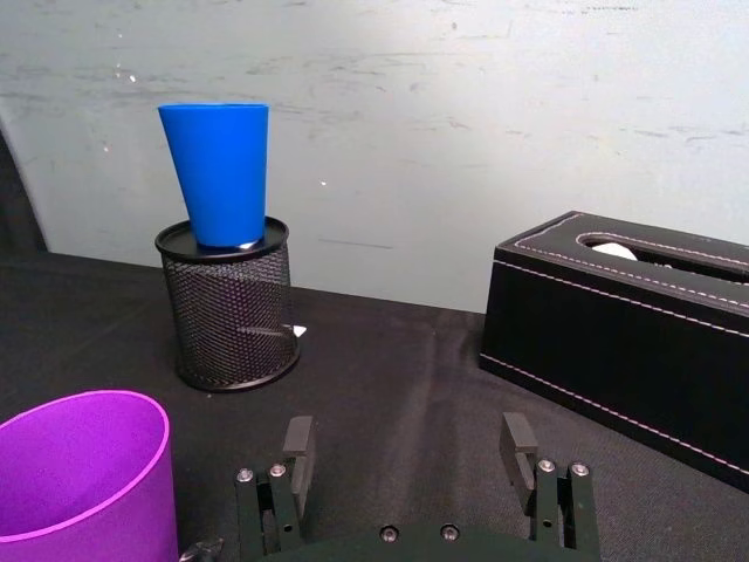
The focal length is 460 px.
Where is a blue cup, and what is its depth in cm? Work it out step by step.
Location: (218, 175)
Endpoints: (177, 176), (266, 176)
Size in the image = 266 − 177 = 89 px
Physical size ≈ 5.1 cm
Distance = focal length × physical size / size in the image = 460 × 5.1 / 89 = 26.4 cm
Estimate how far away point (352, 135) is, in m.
0.654
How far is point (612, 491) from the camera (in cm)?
24.1
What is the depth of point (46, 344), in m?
0.356
